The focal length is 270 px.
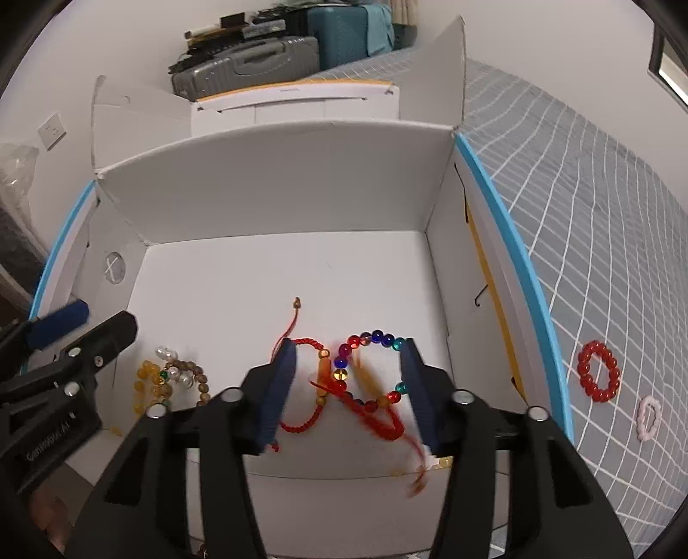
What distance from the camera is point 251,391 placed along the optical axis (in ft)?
0.255

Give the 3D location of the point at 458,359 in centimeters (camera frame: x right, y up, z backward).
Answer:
(8.2, -6.0, -18.4)

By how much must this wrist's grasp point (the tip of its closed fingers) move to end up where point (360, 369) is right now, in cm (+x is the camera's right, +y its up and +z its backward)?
(0.6, -3.1, -6.5)

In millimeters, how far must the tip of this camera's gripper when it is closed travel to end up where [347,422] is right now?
82

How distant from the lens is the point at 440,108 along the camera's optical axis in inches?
7.54

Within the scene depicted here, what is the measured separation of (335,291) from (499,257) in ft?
0.460

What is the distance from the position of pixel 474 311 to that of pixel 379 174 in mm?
129

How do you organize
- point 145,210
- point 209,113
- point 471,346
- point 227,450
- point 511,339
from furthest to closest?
1. point 209,113
2. point 145,210
3. point 471,346
4. point 511,339
5. point 227,450

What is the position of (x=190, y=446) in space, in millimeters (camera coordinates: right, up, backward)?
(-49, -50, -58)

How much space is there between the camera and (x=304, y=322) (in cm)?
21.4

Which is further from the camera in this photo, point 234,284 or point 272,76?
point 272,76

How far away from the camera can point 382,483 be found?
0.502ft

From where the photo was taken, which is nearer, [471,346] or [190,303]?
[471,346]

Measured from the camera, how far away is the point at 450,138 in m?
0.170

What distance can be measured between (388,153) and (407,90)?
0.669ft

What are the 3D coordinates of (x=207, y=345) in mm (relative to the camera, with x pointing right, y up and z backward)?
(-124, -56, -201)

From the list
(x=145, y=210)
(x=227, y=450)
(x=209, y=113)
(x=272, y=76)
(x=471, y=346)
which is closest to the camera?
(x=227, y=450)

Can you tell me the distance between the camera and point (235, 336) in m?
0.206

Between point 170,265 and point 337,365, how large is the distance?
209mm

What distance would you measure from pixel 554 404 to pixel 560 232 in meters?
0.335

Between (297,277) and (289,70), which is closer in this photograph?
(297,277)

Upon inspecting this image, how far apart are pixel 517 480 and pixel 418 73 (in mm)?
366

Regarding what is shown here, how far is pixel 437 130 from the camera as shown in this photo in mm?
166

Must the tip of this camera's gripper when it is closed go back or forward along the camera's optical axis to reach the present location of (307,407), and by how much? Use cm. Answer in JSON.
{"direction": "forward", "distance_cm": 5.0}

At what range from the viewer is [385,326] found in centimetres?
21.3

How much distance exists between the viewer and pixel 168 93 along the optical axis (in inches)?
9.58

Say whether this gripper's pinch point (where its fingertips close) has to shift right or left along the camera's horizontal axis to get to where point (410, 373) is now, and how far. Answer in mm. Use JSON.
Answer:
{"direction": "right", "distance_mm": 23}
